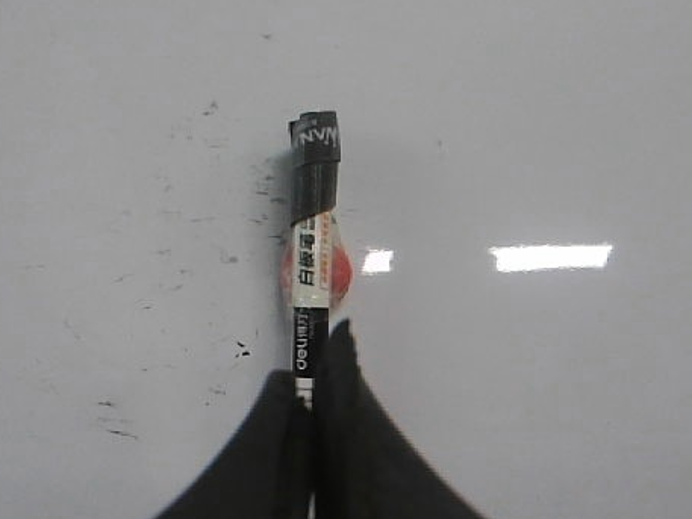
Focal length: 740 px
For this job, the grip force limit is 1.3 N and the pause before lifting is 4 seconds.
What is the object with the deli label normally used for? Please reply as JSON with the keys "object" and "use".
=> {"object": "marker pen", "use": "writing or drawing on a whiteboard"}
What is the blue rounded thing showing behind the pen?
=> It's red, not blue; I can't tell what it is.
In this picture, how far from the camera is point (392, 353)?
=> 32.7cm.
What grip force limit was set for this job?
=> The grip force limit is 1.3 N.
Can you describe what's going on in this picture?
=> A marker with a black cap end and a white label lies upright in the view against a glossy, pale grey surface, with something red and rounded showing behind it. Dark gripper fingers reach in from the bottom, close to the marker's lower end. The surface has small dark smudges on the left and bright light reflections on the right.
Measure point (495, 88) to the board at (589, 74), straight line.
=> 4.3cm.
